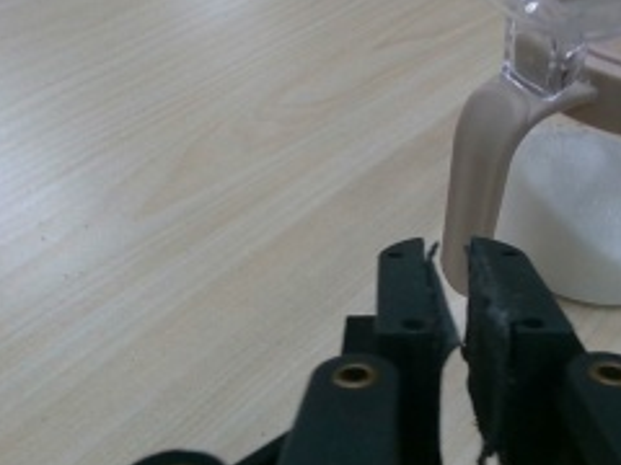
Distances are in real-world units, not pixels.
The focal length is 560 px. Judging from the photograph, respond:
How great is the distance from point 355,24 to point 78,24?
0.560 ft

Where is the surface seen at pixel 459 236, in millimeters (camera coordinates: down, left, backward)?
(1, -44, -161)

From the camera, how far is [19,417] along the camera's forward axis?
19.5 cm

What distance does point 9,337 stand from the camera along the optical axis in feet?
0.71

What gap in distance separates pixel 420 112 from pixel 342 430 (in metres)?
0.23

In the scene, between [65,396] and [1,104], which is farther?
[1,104]

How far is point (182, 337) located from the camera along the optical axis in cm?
20.7

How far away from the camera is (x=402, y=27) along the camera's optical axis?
33.3 centimetres

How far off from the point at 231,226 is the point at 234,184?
0.03 meters

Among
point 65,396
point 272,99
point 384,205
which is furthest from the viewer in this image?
point 272,99

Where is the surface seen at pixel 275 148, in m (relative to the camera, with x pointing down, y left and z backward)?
(-0.039, 0.015, -0.270)

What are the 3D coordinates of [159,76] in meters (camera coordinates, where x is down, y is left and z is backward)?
(-0.085, 0.080, -0.324)

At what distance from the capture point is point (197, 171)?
265mm

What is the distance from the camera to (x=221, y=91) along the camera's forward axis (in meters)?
0.31

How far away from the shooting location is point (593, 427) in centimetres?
5.8

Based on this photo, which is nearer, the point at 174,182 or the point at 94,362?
the point at 94,362

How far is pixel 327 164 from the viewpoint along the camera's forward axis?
0.26 metres

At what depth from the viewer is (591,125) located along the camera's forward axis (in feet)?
0.45

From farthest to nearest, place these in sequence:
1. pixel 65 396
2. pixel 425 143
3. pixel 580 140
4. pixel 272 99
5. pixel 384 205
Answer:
pixel 272 99 → pixel 425 143 → pixel 384 205 → pixel 65 396 → pixel 580 140

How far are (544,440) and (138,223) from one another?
205 mm

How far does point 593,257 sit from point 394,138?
118 millimetres

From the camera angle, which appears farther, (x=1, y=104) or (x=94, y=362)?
(x=1, y=104)

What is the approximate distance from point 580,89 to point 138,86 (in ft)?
0.82
